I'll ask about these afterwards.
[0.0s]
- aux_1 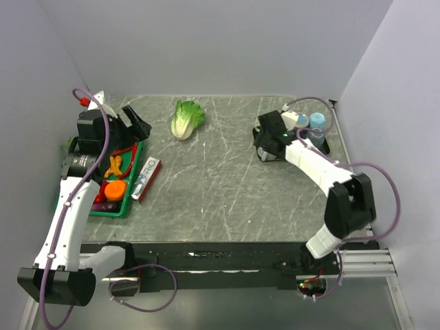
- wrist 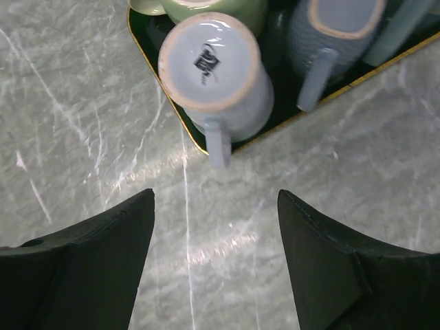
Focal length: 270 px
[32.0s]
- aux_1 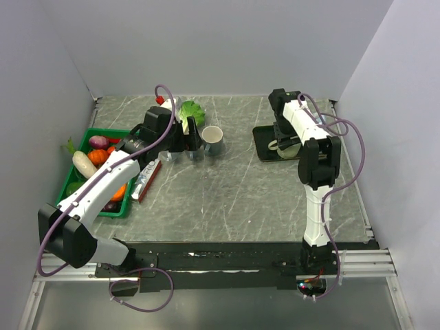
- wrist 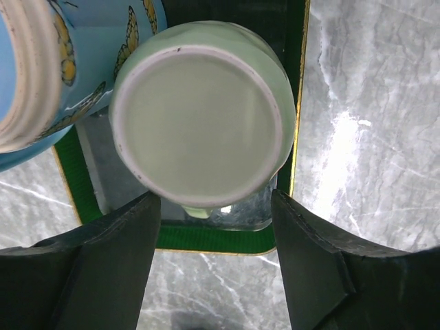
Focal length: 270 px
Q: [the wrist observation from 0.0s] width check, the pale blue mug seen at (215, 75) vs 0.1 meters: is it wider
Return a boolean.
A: false
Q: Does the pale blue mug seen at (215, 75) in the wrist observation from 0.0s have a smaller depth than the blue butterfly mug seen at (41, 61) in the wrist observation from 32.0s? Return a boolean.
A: false
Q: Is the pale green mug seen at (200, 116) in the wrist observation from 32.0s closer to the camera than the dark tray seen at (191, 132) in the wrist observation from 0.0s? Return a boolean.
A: true
